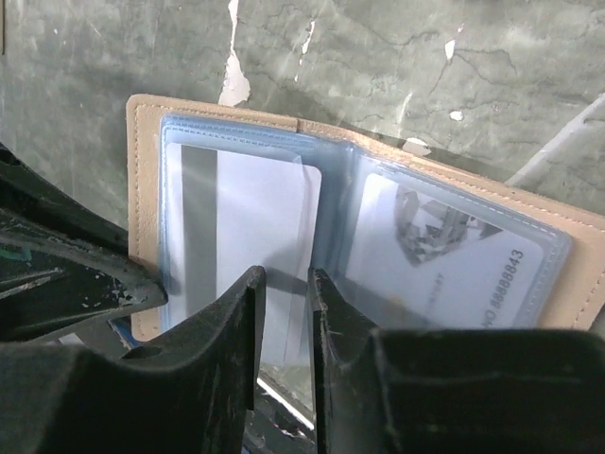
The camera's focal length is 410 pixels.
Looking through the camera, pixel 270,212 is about 13.9 cm away.
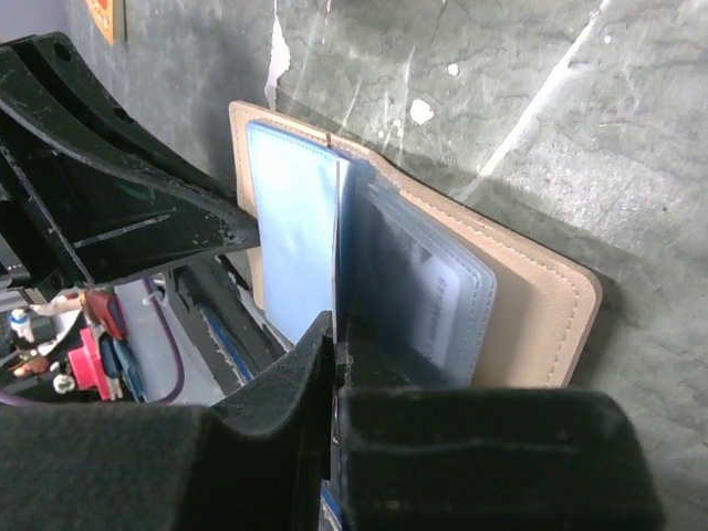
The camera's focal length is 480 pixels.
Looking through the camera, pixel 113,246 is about 21.9 cm away.
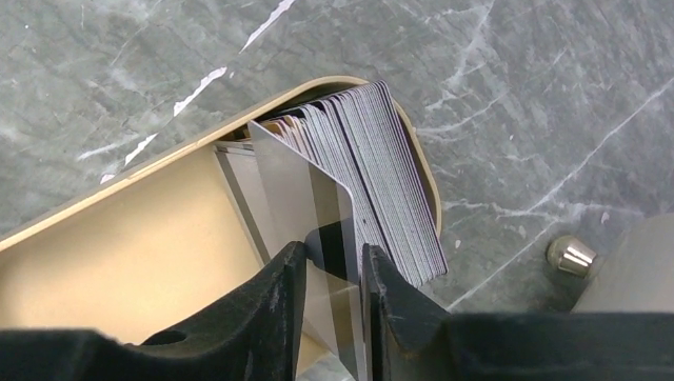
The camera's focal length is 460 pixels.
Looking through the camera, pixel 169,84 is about 19.4 cm away.
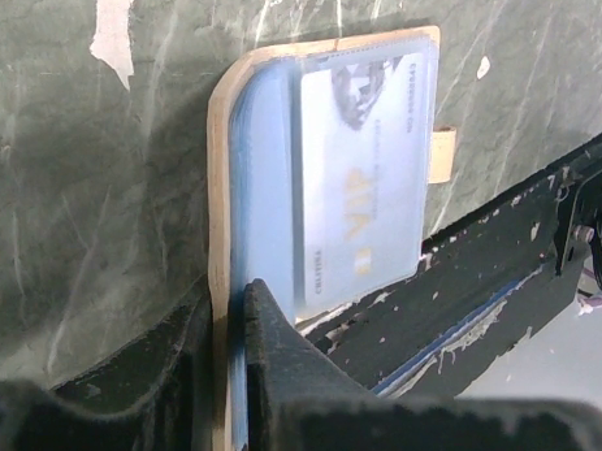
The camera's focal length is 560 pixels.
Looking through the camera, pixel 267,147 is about 17.7 cm away.
